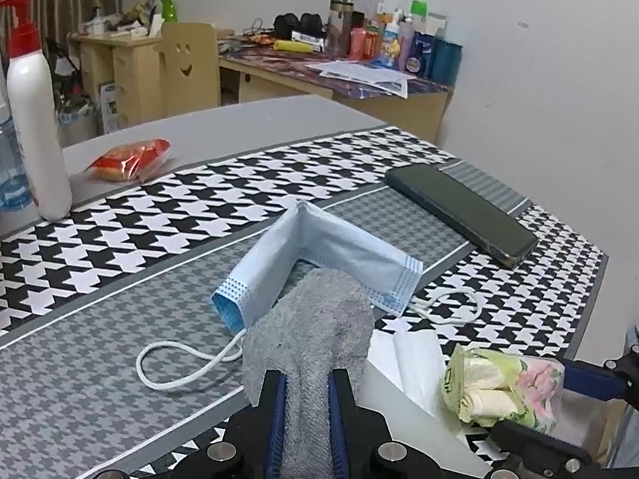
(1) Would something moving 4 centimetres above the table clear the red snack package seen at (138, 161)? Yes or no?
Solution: yes
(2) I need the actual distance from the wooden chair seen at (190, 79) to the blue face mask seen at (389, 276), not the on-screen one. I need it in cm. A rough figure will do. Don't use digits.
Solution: one hundred seven centimetres
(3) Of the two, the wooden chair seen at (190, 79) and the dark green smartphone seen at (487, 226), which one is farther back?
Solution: the wooden chair
